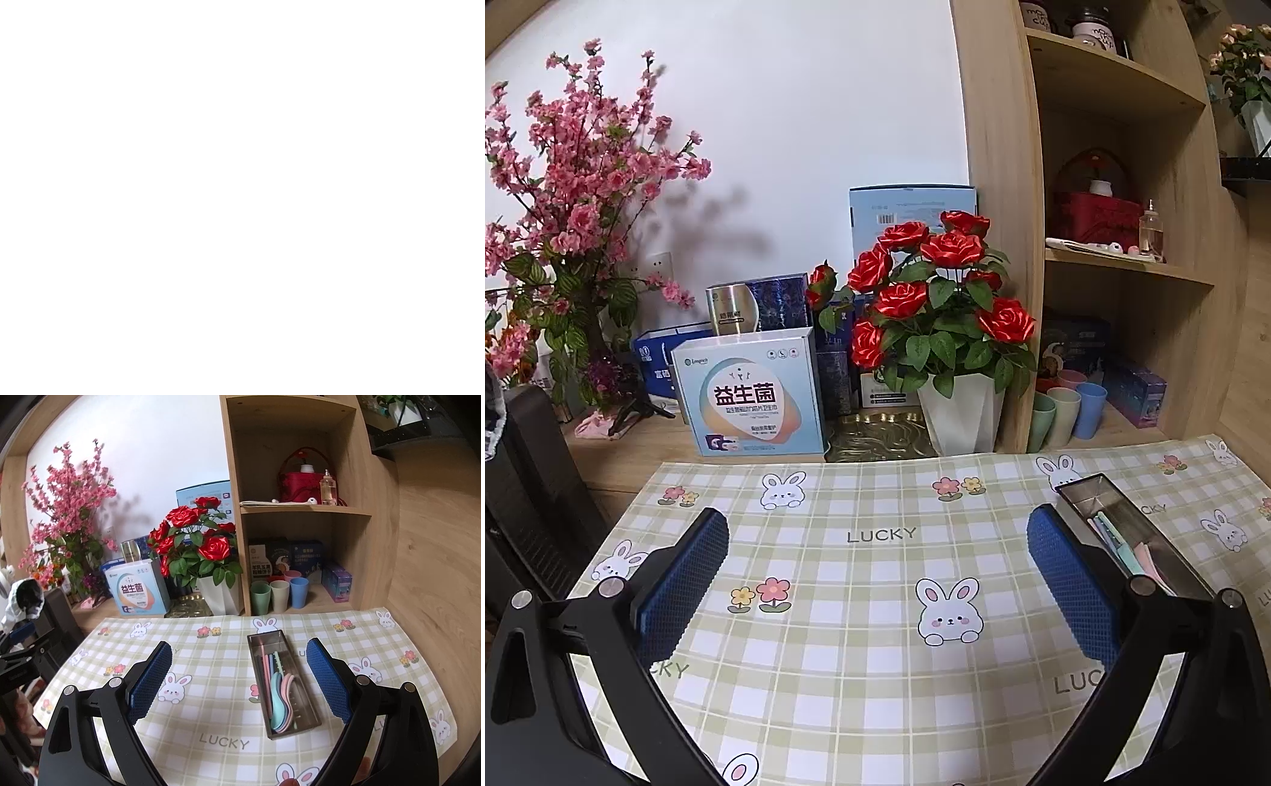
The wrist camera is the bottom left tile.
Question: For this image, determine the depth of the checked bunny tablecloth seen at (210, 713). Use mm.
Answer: Depth: 327 mm.

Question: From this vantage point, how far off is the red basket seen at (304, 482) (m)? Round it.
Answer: The red basket seen at (304, 482) sits about 0.57 m away.

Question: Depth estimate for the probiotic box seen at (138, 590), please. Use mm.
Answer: Roughly 715 mm from the viewpoint.

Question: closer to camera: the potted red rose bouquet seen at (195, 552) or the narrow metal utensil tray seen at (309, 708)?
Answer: Closer: the narrow metal utensil tray

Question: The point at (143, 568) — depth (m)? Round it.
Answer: Roughly 0.66 m from the viewpoint.

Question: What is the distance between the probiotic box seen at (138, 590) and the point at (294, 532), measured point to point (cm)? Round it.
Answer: Approximately 74 cm.

